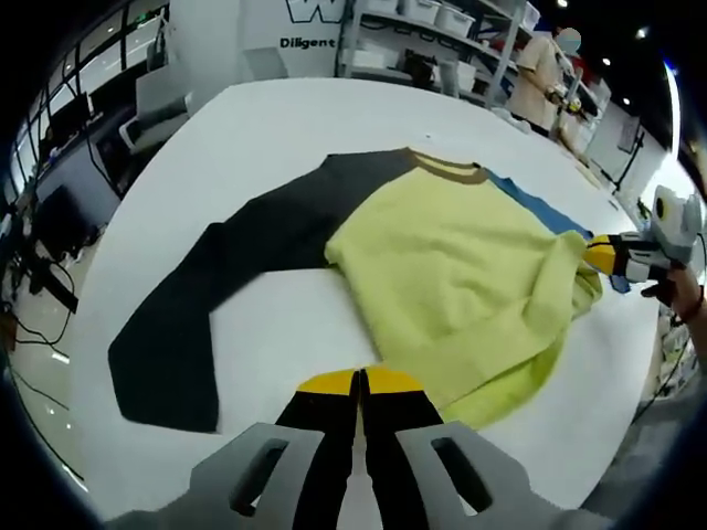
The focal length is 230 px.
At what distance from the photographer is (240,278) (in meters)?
0.149

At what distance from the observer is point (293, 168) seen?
0.245 m

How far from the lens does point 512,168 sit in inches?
14.70

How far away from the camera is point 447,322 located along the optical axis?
0.501 feet

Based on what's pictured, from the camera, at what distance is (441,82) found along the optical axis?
1331 millimetres

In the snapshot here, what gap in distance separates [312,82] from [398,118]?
0.422m

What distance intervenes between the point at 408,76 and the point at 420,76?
11.9 cm

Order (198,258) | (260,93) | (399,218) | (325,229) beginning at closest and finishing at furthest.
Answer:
(198,258), (325,229), (399,218), (260,93)

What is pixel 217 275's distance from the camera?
0.144 metres

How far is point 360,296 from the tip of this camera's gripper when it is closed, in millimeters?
41

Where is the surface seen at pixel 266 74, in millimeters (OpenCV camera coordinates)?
(-660, -1369, 1172)

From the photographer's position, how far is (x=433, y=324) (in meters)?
0.151

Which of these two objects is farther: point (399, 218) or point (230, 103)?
point (230, 103)

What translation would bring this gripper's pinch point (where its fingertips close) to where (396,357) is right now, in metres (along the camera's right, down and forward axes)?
(0.025, 0.006, 0.009)

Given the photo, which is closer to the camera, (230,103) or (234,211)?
(234,211)

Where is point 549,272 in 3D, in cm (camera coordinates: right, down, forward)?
(18.4, 0.7, 17.0)

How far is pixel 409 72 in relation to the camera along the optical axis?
1512 millimetres

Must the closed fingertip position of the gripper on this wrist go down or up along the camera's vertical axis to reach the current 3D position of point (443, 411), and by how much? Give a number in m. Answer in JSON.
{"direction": "down", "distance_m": 0.036}

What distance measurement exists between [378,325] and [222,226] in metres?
0.131

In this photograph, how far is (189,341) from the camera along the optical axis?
0.381 ft

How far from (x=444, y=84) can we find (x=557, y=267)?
1803 millimetres

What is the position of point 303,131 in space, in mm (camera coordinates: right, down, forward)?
(-85, -204, 312)

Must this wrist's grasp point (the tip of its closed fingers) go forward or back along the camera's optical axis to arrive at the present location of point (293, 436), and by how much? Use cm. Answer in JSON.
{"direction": "back", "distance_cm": 7.1}

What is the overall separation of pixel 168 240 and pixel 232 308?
10.8cm

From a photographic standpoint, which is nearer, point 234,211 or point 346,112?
point 234,211

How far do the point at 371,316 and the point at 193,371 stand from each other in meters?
0.122

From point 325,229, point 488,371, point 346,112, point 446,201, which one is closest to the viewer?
point 488,371
